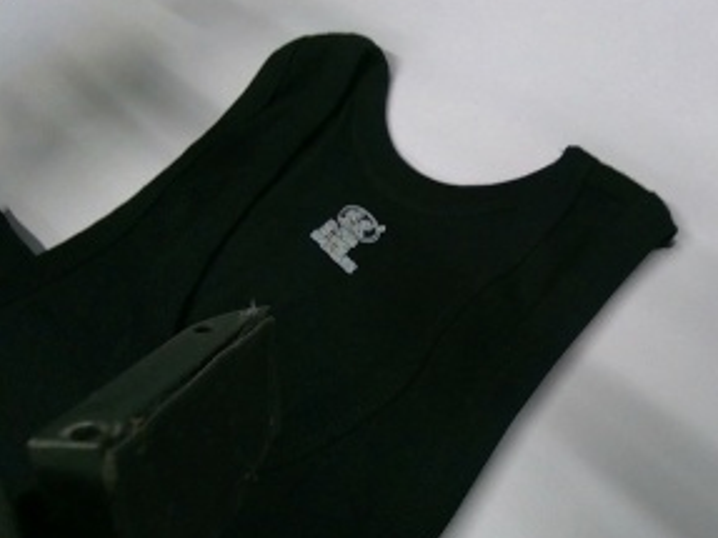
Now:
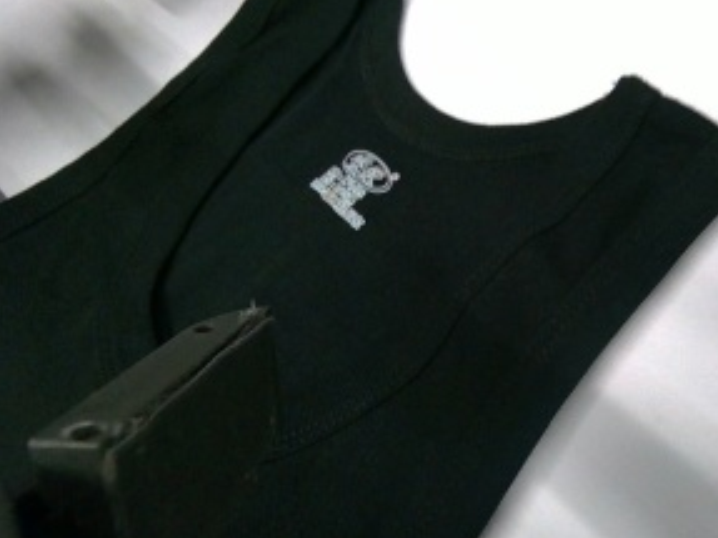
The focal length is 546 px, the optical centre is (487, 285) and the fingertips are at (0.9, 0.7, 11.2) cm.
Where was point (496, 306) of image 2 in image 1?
[463, 337]
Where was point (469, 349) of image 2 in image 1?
[440, 372]
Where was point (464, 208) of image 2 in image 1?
[438, 255]
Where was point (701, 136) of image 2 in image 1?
[630, 196]
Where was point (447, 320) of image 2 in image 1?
[423, 349]
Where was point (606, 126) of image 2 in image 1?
[554, 187]
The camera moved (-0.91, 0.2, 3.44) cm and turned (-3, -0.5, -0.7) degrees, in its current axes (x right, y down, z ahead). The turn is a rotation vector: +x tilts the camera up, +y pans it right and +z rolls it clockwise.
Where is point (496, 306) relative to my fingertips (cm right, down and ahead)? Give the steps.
Same point in image 1: (463, 337)
Lens distortion: small
Without the rotation = (463, 337) rotated by (3, 0.5, 0.7) degrees = (467, 308)
Shift in x = 467 - 496 = -29 px
Pixels from centre = 467 - 487 = -20 px
Depth = (focal length × move right - pixels from centre × move ahead) / shift = (546 × (-0.91) - (-20) × 3.44) / (-29) = (-496.86 - (-68.8)) / (-29) = -428.06 / (-29) = 14.8 cm
Right of the camera = (x - centre x) × depth / focal length = (496 - 487) × 14.8 / 546 = 0.2 cm
Down from the camera = (y - centre y) × depth / focal length = (306 - 285) × 14.8 / 546 = 0.6 cm
From the fingertips = (right, down, depth) - fingertips = (0.2, 0.6, 14.8) - (0.9, 0.7, 11.2) = (-0.7, -0.1, 3.6) cm
Between the fingers? no
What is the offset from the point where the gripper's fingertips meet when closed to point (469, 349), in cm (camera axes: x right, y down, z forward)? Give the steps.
Same point in image 1: (440, 372)
Lens distortion: small
Without the rotation = (440, 372) rotated by (3, 0.5, 0.7) degrees = (444, 342)
Shift in x = 444 - 469 = -25 px
Pixels from centre = 444 - 487 = -43 px
Depth = (focal length × move right - pixels from centre × move ahead) / shift = (546 × (-0.91) - (-43) × 3.44) / (-25) = (-496.86 - (-147.92)) / (-25) = -348.94 / (-25) = 14.0 cm
Right of the camera = (x - centre x) × depth / focal length = (469 - 487) × 14.0 / 546 = -0.5 cm
Down from the camera = (y - centre y) × depth / focal length = (349 - 285) × 14.0 / 546 = 1.6 cm
From the fingertips = (right, down, depth) - fingertips = (-0.5, 1.6, 14.0) - (0.9, 0.7, 11.2) = (-1.4, 0.9, 2.8) cm
Between the fingers? no
